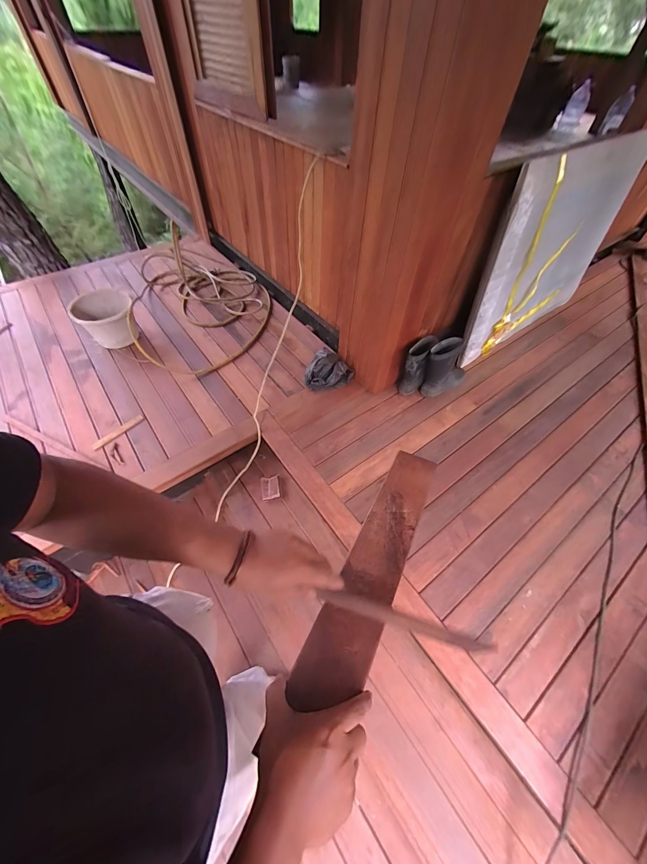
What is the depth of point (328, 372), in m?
1.415
